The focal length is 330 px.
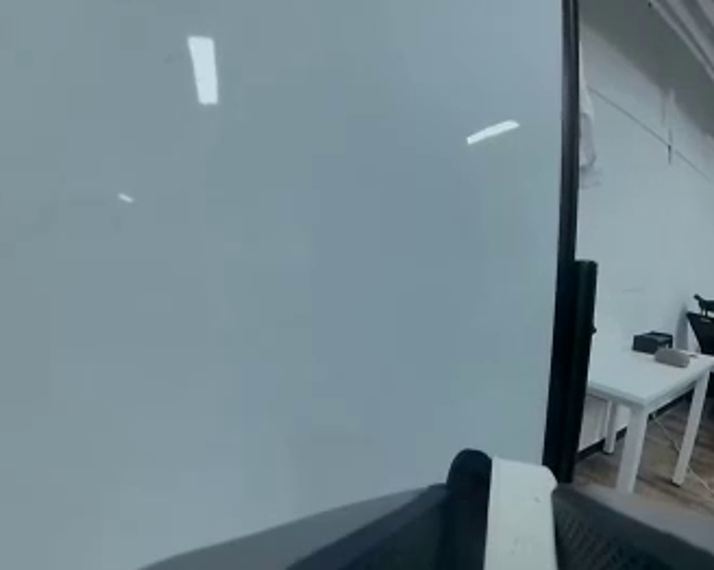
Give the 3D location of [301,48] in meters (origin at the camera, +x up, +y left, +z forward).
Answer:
(0.122, 0.036, 0.165)

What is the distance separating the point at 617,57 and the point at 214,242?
235.6 centimetres

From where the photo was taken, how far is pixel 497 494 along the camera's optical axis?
3.40 inches

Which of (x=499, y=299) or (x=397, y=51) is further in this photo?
(x=499, y=299)

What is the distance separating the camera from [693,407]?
3.164 ft

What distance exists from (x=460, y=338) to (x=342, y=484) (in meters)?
0.118

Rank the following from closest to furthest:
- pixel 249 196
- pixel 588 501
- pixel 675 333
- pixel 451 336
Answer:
pixel 588 501 → pixel 249 196 → pixel 451 336 → pixel 675 333

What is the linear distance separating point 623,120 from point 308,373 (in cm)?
218.7

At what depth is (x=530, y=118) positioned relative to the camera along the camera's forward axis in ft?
0.680

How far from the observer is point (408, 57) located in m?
0.180

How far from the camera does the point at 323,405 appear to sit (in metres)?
0.181

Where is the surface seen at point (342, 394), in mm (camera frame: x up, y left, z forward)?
(-61, 10, 184)

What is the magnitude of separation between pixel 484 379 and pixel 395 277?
99mm

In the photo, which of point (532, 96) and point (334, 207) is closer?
point (334, 207)

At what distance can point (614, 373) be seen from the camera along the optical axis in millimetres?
960

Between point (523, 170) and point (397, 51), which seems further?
point (523, 170)

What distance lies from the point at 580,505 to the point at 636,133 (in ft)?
7.581

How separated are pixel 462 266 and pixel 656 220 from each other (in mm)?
2275

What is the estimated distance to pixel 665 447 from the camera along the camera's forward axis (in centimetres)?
127.0

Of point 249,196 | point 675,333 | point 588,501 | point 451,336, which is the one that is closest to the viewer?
point 588,501

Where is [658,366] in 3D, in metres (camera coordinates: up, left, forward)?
(-0.329, -1.236, 0.953)

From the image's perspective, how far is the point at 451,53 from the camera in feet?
0.614

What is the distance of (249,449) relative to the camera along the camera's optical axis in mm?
171
